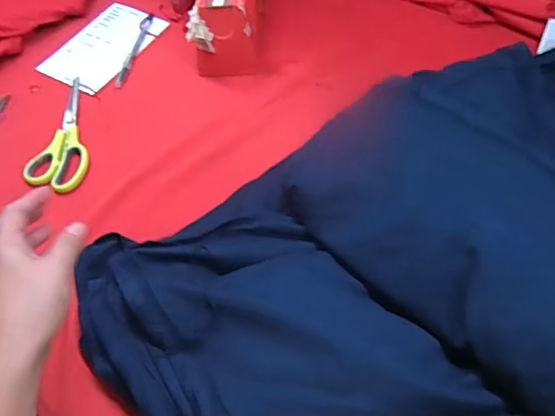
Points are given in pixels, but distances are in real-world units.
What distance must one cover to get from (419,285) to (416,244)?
0.032 meters

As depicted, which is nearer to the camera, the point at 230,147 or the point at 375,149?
the point at 375,149

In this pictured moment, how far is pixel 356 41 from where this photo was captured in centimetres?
69.4

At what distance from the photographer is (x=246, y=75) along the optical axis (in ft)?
2.257

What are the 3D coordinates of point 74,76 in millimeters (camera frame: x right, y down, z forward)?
(-273, -174, 716)

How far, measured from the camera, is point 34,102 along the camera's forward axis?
27.46 inches

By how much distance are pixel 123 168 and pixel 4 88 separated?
0.239 m

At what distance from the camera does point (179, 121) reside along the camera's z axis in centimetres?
65.1

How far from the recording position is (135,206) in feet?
1.929

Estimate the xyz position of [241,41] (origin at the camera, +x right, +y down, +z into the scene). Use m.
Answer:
(-0.046, -0.197, 0.658)

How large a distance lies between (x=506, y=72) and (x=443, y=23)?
0.201 meters

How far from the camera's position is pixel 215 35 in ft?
2.129

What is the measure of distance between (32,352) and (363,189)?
281 mm

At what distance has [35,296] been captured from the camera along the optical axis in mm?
337

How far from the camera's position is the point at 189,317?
427 mm

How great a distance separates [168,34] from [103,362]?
1.599 feet

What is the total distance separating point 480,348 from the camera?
381mm

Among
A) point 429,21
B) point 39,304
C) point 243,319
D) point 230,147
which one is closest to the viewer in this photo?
point 39,304

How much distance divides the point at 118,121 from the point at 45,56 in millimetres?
187

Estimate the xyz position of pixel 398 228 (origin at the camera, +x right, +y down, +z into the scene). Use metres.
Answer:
(0.096, 0.017, 0.431)

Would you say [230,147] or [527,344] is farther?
[230,147]

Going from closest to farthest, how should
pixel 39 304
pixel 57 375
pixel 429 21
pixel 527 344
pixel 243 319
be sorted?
pixel 39 304, pixel 527 344, pixel 243 319, pixel 57 375, pixel 429 21
